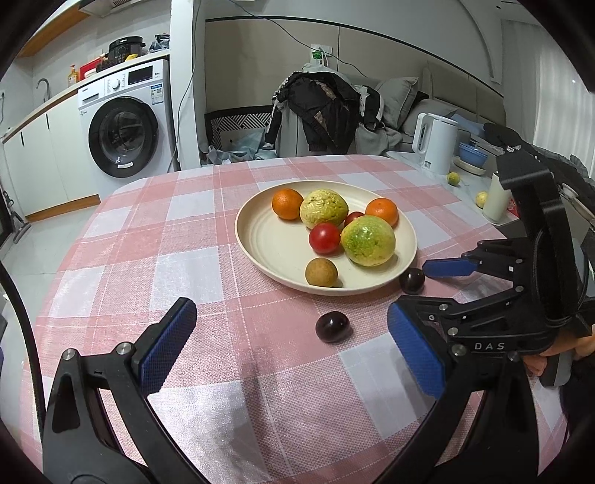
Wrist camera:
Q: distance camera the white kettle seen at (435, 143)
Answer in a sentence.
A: The picture puts the white kettle seen at (435, 143) at a depth of 27.2 inches.
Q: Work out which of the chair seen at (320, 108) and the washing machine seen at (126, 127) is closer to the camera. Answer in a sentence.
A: Of the chair seen at (320, 108) and the washing machine seen at (126, 127), the one in front from the camera's view is the chair.
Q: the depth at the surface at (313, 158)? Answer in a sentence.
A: The surface at (313, 158) lies at roughly 19.3 inches from the camera.
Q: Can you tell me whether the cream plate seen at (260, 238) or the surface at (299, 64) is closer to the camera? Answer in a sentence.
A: Measured from the camera, the closer of the cream plate seen at (260, 238) and the surface at (299, 64) is the cream plate seen at (260, 238).
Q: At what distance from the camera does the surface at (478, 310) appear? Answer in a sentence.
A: Looking through the camera, the surface at (478, 310) is about 4.2 inches away.
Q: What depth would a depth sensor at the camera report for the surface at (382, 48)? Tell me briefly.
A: The surface at (382, 48) is at a depth of 57.4 inches.
